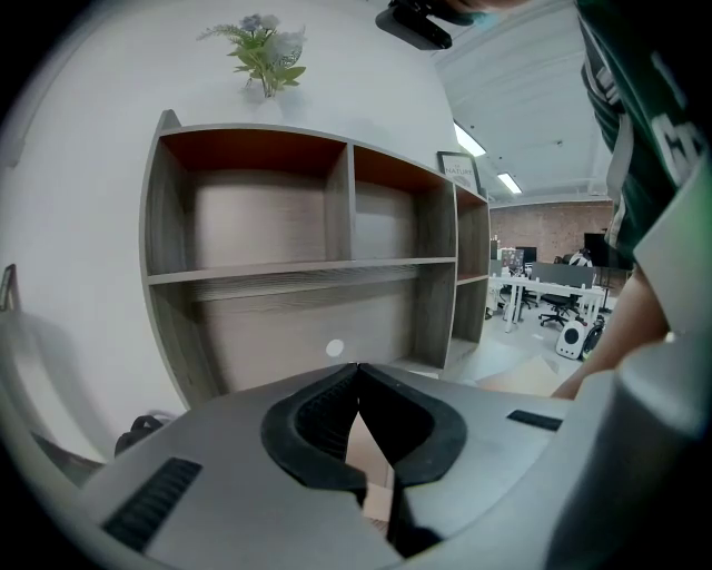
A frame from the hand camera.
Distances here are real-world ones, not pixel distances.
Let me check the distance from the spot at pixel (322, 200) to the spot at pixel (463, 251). ~60.6 cm
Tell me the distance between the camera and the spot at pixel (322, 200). 37.1 cm from the camera.
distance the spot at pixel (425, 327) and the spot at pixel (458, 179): Approximately 58.1 cm.
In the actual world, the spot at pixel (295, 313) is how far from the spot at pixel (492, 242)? About 323.0 cm apart.
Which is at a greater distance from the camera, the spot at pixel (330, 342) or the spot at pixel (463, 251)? The farther one is the spot at pixel (463, 251).
